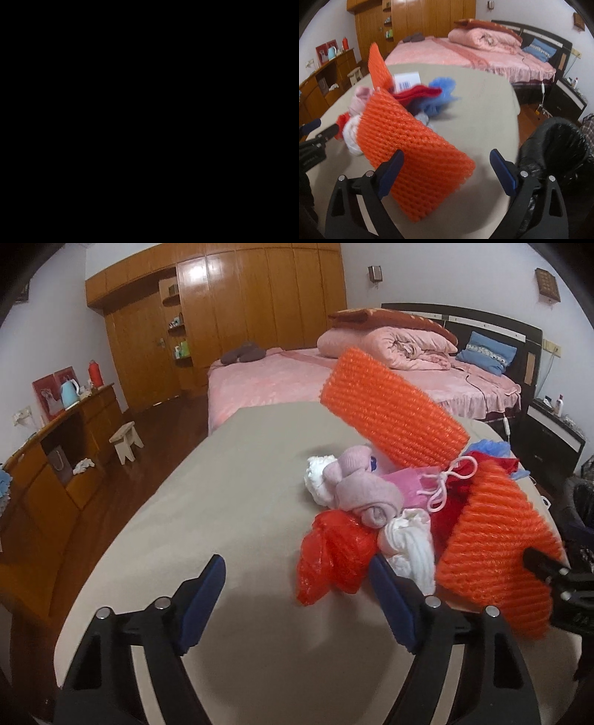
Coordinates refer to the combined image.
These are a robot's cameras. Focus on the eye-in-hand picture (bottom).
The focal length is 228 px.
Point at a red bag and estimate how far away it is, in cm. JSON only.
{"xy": [331, 558], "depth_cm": 13.5}
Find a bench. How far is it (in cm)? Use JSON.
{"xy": [230, 480], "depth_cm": 26.9}
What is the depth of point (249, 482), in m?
0.263
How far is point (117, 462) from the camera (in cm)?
153.2
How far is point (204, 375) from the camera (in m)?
2.541
